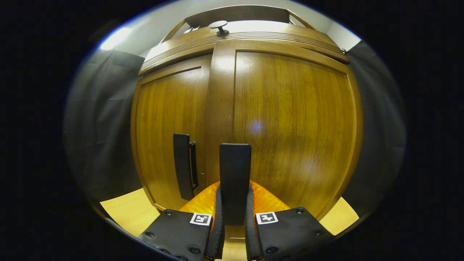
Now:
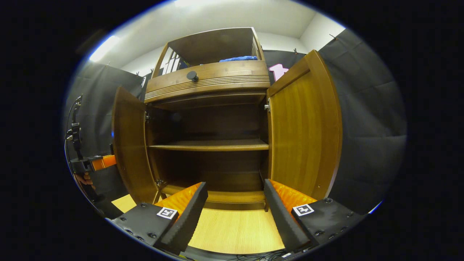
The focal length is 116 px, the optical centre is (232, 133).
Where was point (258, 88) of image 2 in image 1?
moved
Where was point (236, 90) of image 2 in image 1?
moved
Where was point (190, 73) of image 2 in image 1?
moved
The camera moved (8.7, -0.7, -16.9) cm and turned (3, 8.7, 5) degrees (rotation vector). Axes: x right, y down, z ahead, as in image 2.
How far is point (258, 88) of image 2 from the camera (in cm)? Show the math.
Match in image 1: it moved, so can't triangulate
Estimated depth ≈ 17.9 cm
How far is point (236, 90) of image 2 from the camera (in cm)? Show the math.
Match in image 1: it moved, so can't triangulate
Estimated depth ≈ 18.5 cm
